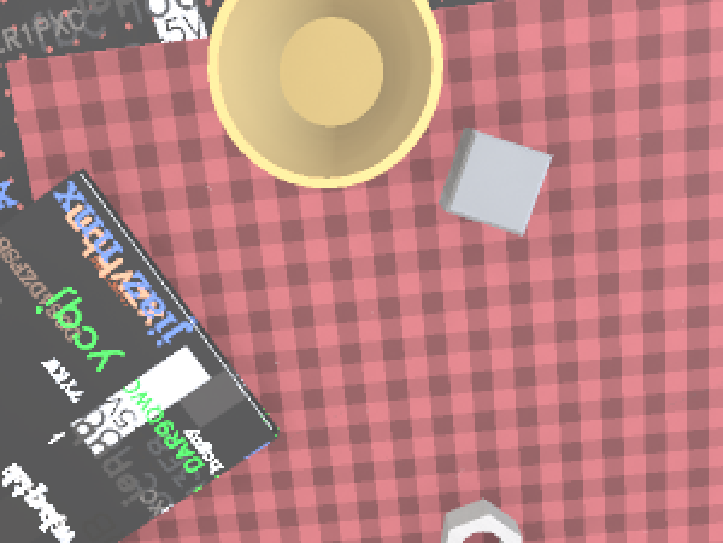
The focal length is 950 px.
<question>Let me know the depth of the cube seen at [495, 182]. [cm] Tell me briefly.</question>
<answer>From where the picture was taken, the cube seen at [495, 182] is about 36.4 cm away.</answer>
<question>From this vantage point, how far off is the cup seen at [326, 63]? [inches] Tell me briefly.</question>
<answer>The camera is separated from the cup seen at [326, 63] by 15.0 in.</answer>
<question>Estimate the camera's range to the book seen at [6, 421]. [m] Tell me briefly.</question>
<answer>The camera is separated from the book seen at [6, 421] by 0.399 m.</answer>
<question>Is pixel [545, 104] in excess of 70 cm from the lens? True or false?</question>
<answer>false</answer>
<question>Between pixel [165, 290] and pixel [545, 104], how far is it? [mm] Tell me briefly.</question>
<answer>Measured in 3D, the distance from pixel [545, 104] to pixel [165, 290] is 170 mm.</answer>
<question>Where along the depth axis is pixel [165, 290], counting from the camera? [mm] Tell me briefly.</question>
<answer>From where the picture was taken, pixel [165, 290] is about 390 mm away.</answer>
